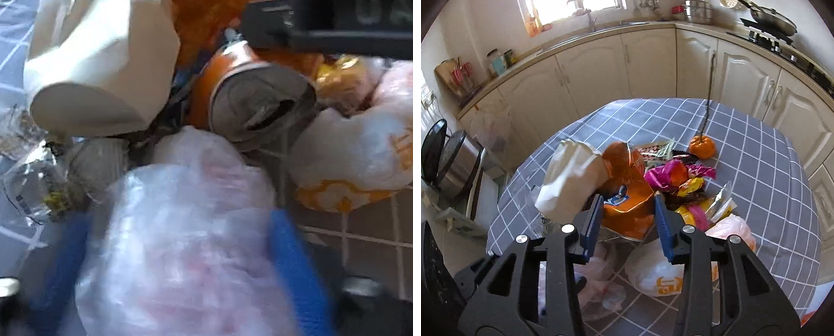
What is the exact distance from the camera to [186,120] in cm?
15.3

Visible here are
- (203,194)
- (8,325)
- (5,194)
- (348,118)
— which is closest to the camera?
(8,325)

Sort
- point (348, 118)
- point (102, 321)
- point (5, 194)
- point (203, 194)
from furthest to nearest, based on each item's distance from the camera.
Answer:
point (348, 118) > point (5, 194) > point (203, 194) > point (102, 321)

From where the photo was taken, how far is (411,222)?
18.3cm

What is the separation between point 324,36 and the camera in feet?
0.232

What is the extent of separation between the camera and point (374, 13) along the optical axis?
60 millimetres

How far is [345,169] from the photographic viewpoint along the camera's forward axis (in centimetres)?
15.1

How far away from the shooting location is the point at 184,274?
0.313 ft

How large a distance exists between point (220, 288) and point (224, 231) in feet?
0.062

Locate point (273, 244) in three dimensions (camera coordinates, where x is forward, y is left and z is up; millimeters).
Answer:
(106, -20, -23)

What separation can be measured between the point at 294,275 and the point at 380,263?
0.331ft

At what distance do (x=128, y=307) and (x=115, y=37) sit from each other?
9.6 cm

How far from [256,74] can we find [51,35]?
0.088m

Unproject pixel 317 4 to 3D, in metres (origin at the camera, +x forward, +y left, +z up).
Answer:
(0.070, -0.024, 0.034)

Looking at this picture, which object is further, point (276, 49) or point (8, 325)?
point (276, 49)

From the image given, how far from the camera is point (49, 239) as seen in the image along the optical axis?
5.60 inches

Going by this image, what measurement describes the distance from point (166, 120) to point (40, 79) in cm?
5.6

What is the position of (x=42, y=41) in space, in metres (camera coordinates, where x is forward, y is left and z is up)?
(0.139, 0.070, 0.053)

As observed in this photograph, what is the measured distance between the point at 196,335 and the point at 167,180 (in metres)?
0.054

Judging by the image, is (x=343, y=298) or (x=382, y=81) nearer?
(x=343, y=298)

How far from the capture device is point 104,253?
0.104 meters

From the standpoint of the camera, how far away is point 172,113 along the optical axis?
155mm

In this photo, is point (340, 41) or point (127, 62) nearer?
point (340, 41)
